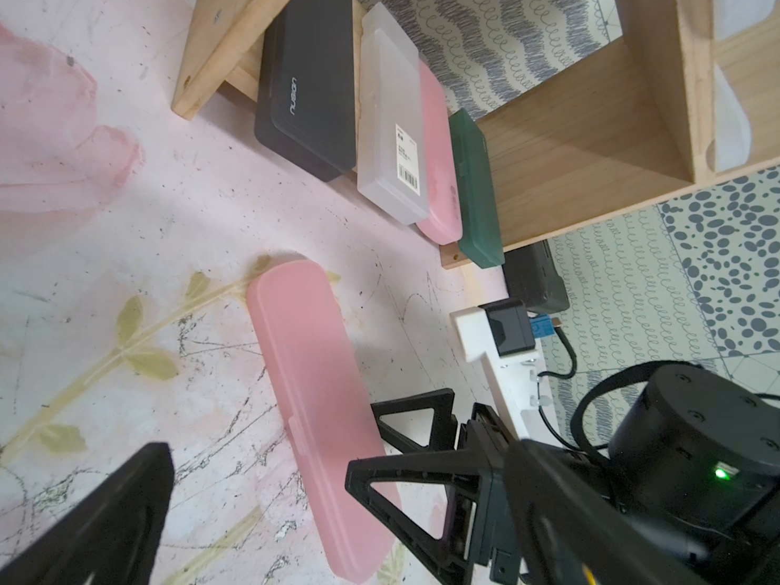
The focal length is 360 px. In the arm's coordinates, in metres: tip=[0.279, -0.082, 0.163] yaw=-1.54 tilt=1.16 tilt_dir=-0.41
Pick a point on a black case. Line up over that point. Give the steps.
Black case: at (305, 120)
Where the gripper would land: (143, 466)
Offset right in the picture: about 0.015 m
Offset up in the picture: about 0.175 m
Picture right, in the arm's axes = (cos(yaw), sin(yaw)) = (cos(-1.54), sin(-1.54)) = (0.031, -1.000)
Picture up, in the arm's axes = (-sin(yaw), cos(yaw)) = (1.000, 0.031)
Move = offset right * picture right + offset up * picture up = 0.015 * (0.031, -1.000) + 0.175 * (1.000, 0.031) = (0.175, -0.010) m
Target = tip + move = (0.279, -0.082) + (0.175, -0.010) = (0.454, -0.092) m
Distance to move = sqrt(0.175^2 + (-0.010)^2) = 0.175 m
Lined up before the move (within 0.02 m)? 0.175 >= 0.02, so no
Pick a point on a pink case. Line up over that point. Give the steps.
Pink case: at (322, 399)
Where the gripper would land: (143, 466)
Offset right in the picture: about 0.109 m
Offset up in the picture: about 0.042 m
Picture right, in the arm's axes = (cos(yaw), sin(yaw)) = (cos(-1.54), sin(-1.54)) = (0.031, -1.000)
Picture up, in the arm's axes = (-sin(yaw), cos(yaw)) = (1.000, 0.031)
Move = offset right * picture right + offset up * picture up = 0.109 * (0.031, -1.000) + 0.042 * (1.000, 0.031) = (0.045, -0.108) m
Target = tip + move = (0.279, -0.082) + (0.045, -0.108) = (0.324, -0.190) m
Distance to move = sqrt(0.045^2 + (-0.108)^2) = 0.117 m
Lined up before the move (within 0.02 m)? 0.117 >= 0.02, so no
